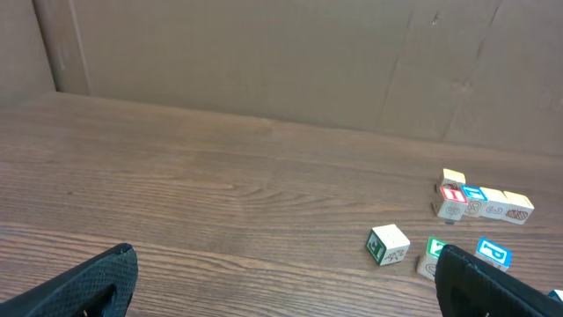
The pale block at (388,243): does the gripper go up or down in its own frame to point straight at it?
Down
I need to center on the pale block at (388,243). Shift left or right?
Right
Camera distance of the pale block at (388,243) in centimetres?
29.6 cm
